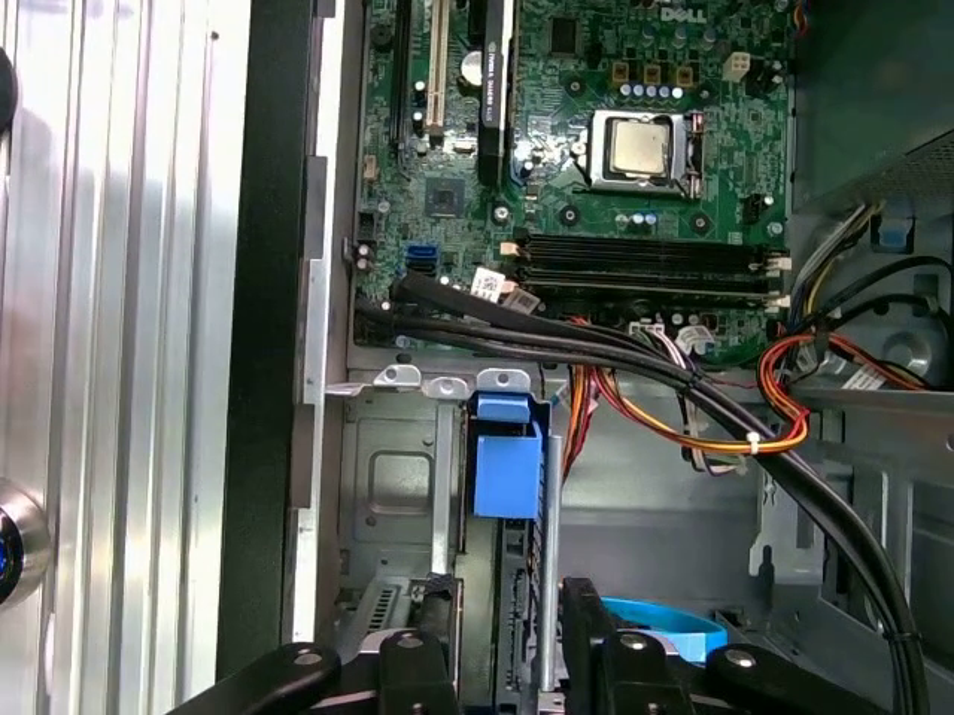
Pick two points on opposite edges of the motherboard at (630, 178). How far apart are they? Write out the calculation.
Real size ≈ 24.5 cm
Endpoints: (359, 173), (787, 182)
Size in the image = √((787 - 359)² + (182 - 173)²) = 428 px
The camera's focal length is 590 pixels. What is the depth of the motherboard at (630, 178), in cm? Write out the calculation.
Depth = focal length × real size / size in the image = 590 × 24.5 / 428 = 33.8 cm
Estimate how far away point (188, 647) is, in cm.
34.4
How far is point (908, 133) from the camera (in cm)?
25.6
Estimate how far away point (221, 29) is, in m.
0.352
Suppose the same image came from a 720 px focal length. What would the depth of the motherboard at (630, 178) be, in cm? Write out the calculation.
Depth = focal length × real size / size in the image = 720 × 24.5 / 428 = 41.2 cm
